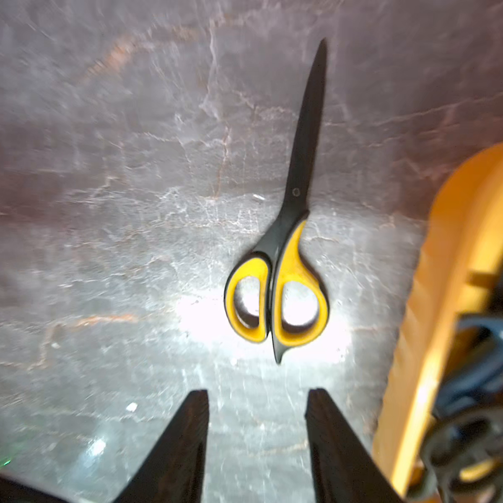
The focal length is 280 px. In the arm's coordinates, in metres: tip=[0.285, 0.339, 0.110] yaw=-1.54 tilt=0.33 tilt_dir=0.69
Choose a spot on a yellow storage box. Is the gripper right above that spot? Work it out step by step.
Yellow storage box: at (422, 349)
Where the gripper would land: (284, 302)
Error right in the image: about 0.064 m
Error up in the image: about 0.006 m, after correcting for the viewing angle (in raw pixels, the point is below the landing spot)
Image right, in the arm's axes = (cos(yaw), sin(yaw)) = (cos(-1.54), sin(-1.54)) = (0.031, -1.000)
Image up, in the arm's axes = (-sin(yaw), cos(yaw)) = (1.000, 0.031)
Move = error right * image right + error up * image up = 0.064 * (0.031, -1.000) + 0.006 * (1.000, 0.031) = (0.008, -0.064) m
New position = tip + move = (0.285, 0.339) + (0.008, -0.064) = (0.293, 0.275) m
Distance to move = sqrt(0.008^2 + (-0.064)^2) = 0.064 m
Lined up (within 0.02 m)? 0.064 >= 0.02, so no
